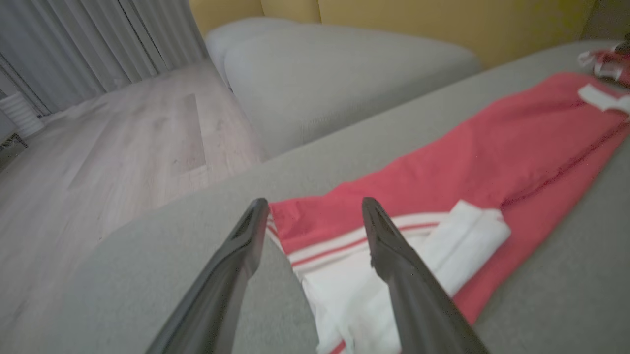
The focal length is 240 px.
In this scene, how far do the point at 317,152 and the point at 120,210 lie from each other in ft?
3.30

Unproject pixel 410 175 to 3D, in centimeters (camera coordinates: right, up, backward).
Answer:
(8.9, 1.2, -22.2)

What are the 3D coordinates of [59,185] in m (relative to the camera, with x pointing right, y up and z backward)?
(-1.356, 0.011, -1.218)

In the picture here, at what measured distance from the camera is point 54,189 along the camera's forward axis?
1.20m

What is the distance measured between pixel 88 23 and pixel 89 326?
11.437ft

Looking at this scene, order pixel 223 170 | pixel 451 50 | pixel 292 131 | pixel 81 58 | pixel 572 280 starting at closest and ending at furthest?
pixel 572 280 < pixel 292 131 < pixel 451 50 < pixel 223 170 < pixel 81 58

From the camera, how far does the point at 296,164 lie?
0.32 meters

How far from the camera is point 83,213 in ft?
3.21

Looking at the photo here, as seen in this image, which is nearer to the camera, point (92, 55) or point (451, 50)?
point (451, 50)

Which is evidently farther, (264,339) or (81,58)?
(81,58)

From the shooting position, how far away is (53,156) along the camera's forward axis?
155.1 cm

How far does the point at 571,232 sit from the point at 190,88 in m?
2.45

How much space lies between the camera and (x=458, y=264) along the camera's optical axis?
6.02 inches

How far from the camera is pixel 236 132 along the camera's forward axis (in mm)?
1252

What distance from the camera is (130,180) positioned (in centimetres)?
110.6

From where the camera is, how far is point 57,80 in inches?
95.53

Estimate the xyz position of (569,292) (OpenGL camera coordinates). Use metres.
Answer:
(0.165, -0.068, -0.146)

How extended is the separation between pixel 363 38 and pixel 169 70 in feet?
9.64

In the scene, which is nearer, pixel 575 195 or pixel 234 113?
pixel 575 195

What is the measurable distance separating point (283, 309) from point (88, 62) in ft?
11.92

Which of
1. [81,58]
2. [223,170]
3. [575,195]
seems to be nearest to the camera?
[575,195]

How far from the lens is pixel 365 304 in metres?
0.15

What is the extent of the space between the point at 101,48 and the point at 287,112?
10.613 feet
